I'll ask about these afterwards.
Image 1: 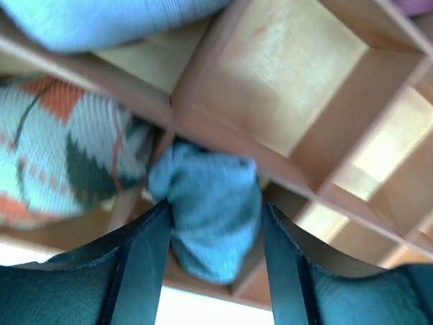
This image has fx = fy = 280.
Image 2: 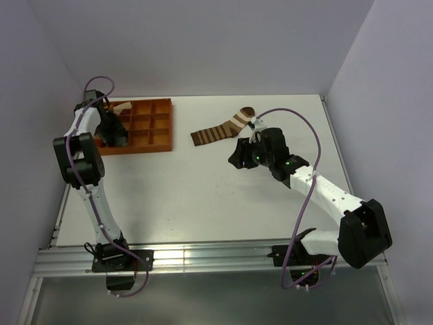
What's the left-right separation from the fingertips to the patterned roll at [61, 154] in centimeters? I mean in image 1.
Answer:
left by 5.2
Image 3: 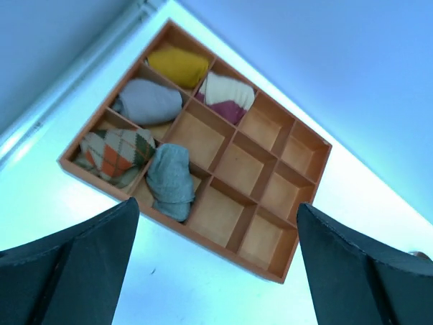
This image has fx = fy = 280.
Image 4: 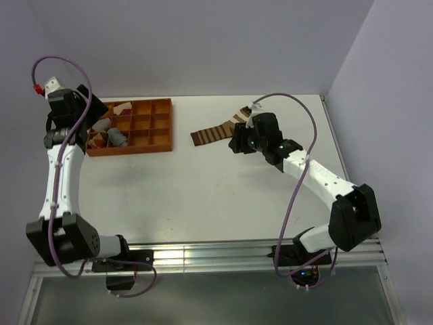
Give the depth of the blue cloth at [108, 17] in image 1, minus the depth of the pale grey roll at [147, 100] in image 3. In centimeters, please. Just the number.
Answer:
-28.3
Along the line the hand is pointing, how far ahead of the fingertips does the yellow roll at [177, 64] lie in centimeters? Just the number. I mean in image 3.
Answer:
29.7
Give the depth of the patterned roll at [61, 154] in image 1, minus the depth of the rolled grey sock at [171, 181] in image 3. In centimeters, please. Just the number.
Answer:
-27.2
